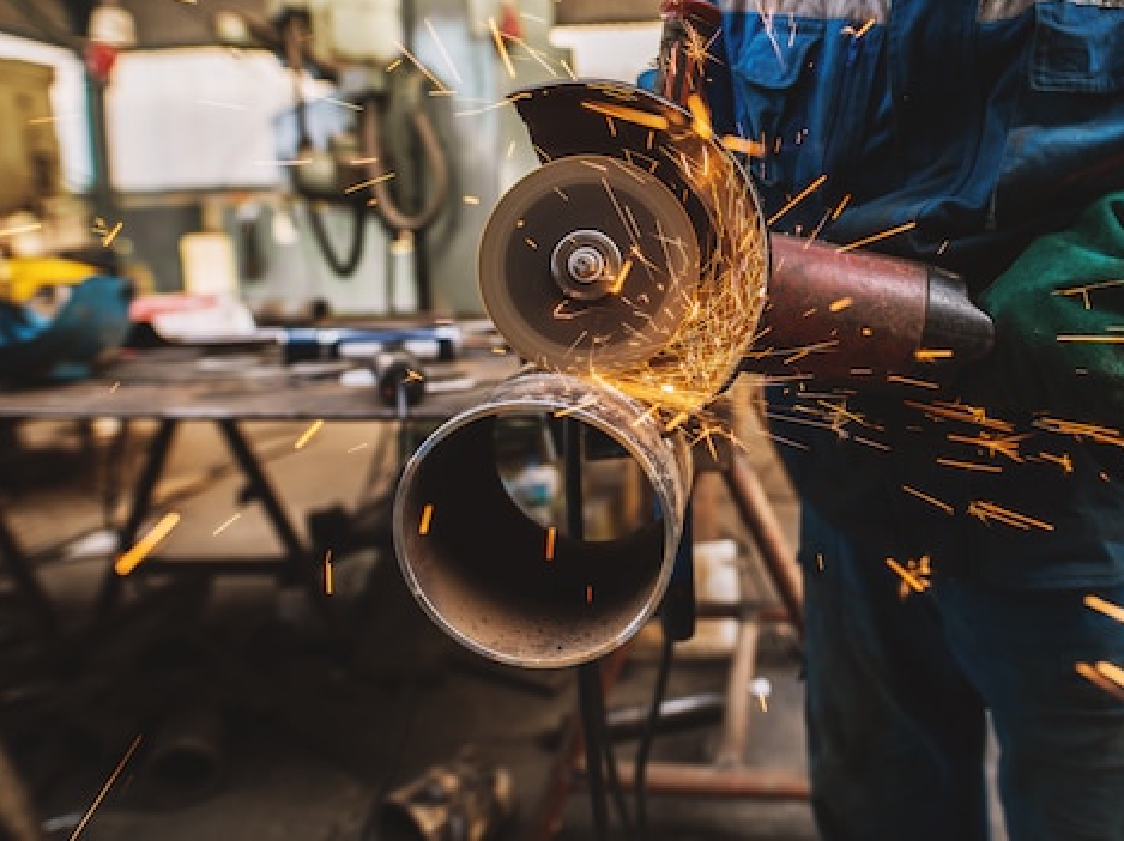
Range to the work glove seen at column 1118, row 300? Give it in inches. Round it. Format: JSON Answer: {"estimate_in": 25}
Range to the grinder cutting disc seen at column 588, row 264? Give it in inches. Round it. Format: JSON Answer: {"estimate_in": 23}
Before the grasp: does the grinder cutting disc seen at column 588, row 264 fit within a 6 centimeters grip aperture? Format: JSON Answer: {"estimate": false}
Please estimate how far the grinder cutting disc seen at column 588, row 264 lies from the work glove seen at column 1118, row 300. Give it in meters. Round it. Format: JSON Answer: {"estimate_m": 0.36}
